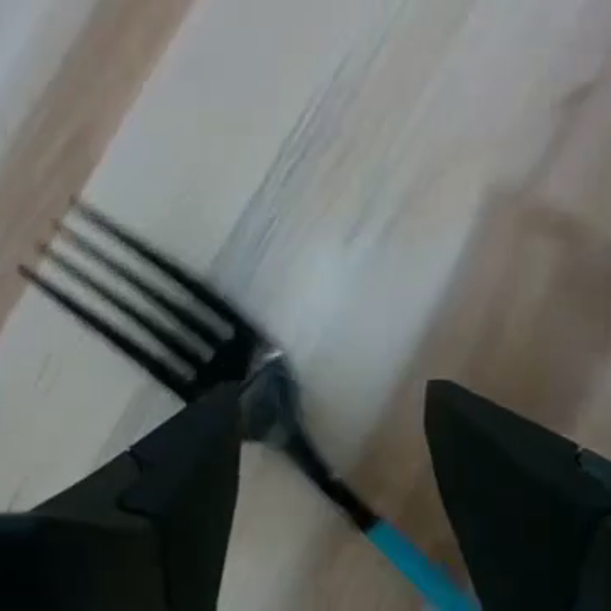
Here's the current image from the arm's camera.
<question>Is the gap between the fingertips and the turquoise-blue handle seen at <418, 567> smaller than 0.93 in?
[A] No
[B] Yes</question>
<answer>[A] No</answer>
